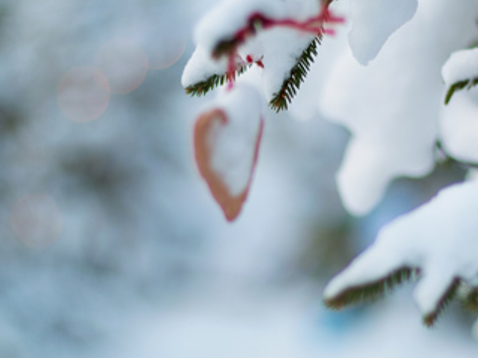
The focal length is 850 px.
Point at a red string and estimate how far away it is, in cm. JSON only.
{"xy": [267, 24], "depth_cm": 30.0}
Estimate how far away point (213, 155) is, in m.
0.377
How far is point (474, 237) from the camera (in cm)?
32.5
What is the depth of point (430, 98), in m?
0.538
